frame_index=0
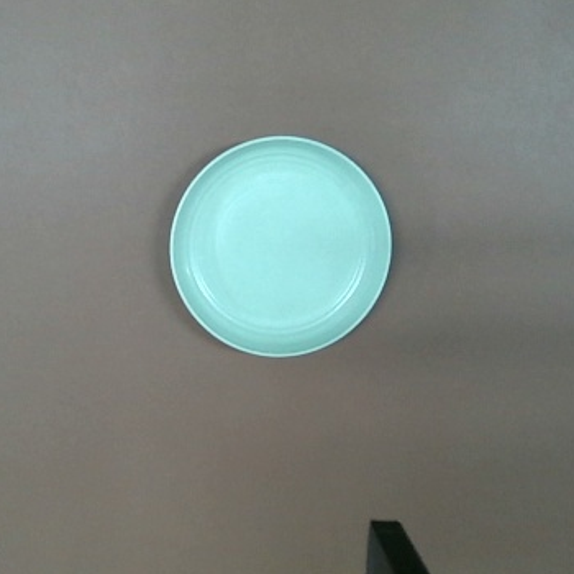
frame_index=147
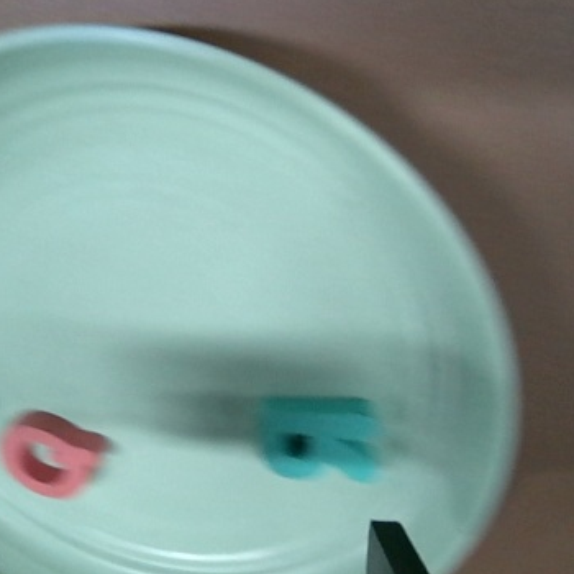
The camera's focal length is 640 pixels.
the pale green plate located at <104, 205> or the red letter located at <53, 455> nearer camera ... the pale green plate
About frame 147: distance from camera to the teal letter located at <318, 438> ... 18.3 cm
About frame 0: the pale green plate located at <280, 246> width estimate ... 20.0 cm
